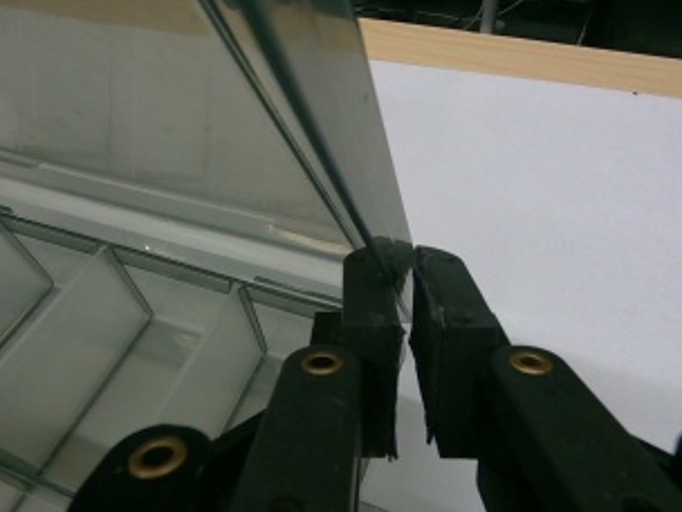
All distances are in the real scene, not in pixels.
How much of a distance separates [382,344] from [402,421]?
0.300ft

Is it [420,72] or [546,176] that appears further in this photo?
[420,72]

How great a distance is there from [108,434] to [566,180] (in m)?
0.209

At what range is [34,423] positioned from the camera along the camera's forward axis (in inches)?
5.75

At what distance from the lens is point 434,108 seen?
26.2 cm

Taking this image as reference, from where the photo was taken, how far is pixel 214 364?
142 millimetres

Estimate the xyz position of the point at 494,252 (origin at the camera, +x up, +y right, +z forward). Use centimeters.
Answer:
(0.1, 6.3, 19.7)

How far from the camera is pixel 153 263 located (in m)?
0.154

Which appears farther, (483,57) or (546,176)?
(483,57)

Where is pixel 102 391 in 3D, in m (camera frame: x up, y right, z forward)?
(-0.047, -0.082, 0.169)

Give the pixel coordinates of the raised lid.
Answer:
[220,124]

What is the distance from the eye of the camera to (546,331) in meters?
0.172

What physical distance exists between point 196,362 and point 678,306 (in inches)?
6.65

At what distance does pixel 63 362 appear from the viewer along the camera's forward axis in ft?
0.498

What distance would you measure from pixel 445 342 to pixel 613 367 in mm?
120

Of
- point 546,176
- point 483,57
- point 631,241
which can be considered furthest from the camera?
point 483,57

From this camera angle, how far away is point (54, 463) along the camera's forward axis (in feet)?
0.508

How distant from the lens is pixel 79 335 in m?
0.155
